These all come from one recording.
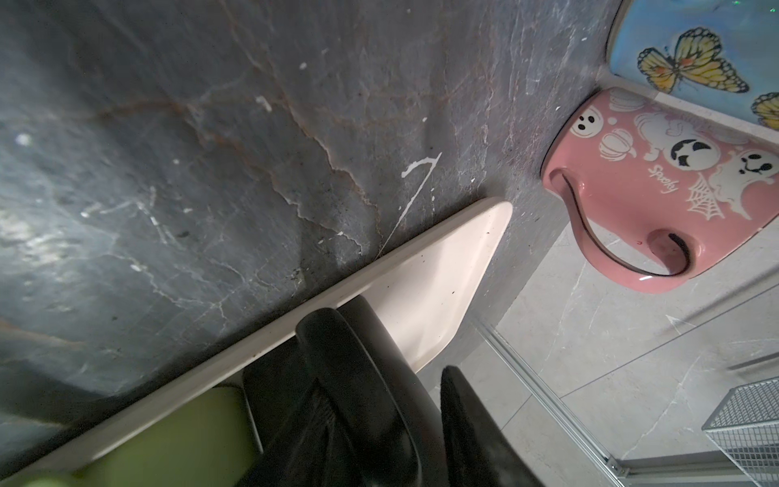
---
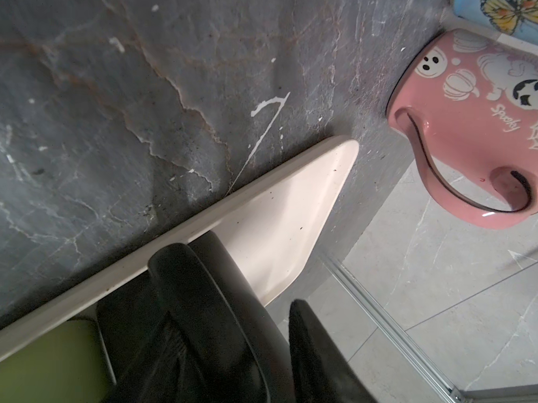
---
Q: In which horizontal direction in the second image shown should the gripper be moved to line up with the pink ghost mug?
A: right
